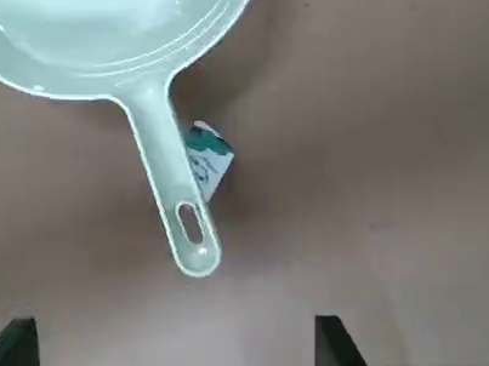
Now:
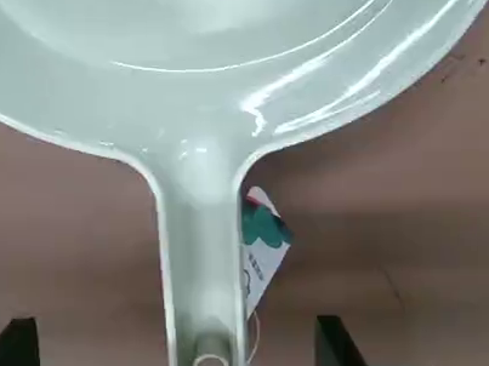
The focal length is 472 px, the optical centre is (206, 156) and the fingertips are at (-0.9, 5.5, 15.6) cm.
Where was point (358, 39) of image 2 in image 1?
[221, 16]
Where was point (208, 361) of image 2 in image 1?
[183, 207]
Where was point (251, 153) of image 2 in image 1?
[173, 71]
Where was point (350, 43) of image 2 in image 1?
[217, 20]
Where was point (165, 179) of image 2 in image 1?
[128, 100]
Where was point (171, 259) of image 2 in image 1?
[144, 148]
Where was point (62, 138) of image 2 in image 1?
[66, 96]
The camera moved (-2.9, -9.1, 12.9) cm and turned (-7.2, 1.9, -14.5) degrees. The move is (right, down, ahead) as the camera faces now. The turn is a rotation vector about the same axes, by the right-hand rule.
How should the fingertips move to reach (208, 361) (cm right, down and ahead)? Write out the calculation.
Same point in image 1: (183, 207)
Lens distortion: small
Corrected for the turn = (183, 207) rotated by (7.2, -1.9, 14.5) degrees = (163, 139)
Parallax in y = 139 - 361 = -222 px
Pixels from centre = 139 - 156 = -17 px
Depth = (focal length * move down - pixels from centre * move ahead) / parallax = (472 * (-9.1) - (-17) * 12.9) / (-222) = (-4295.2 - (-219.3)) / (-222) = -4075.9 / (-222) = 18.4 cm
Right of the camera = (x - centre x) * depth / focal length = (208 - 206) * 18.4 / 472 = 0.1 cm
Down from the camera = (y - centre y) * depth / focal length = (361 - 156) * 18.4 / 472 = 8.0 cm
Offset = (right, down, depth) - fingertips = (0.1, 8.0, 18.4) - (-0.9, 5.5, 15.6) = (1.0, 2.5, 2.8) cm
Would closing now pinch that exact spot? no
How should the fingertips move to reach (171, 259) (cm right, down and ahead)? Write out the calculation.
Same point in image 1: (144, 148)
Lens distortion: small
Corrected for the turn = (144, 148) rotated by (7.2, -1.9, 14.5) degrees = (139, 71)
Parallax in y = 71 - 259 = -188 px
Pixels from centre = 71 - 156 = -85 px
Depth = (focal length * move down - pixels from centre * move ahead) / parallax = (472 * (-9.1) - (-85) * 12.9) / (-188) = (-4295.2 - (-1096.5)) / (-188) = -3198.7 / (-188) = 17.0 cm
Right of the camera = (x - centre x) * depth / focal length = (171 - 206) * 17.0 / 472 = -1.3 cm
Down from the camera = (y - centre y) * depth / focal length = (259 - 156) * 17.0 / 472 = 3.7 cm
Offset = (right, down, depth) - fingertips = (-1.3, 3.7, 17.0) - (-0.9, 5.5, 15.6) = (-0.4, -1.8, 1.4) cm
Would closing now pinch that exact spot? no
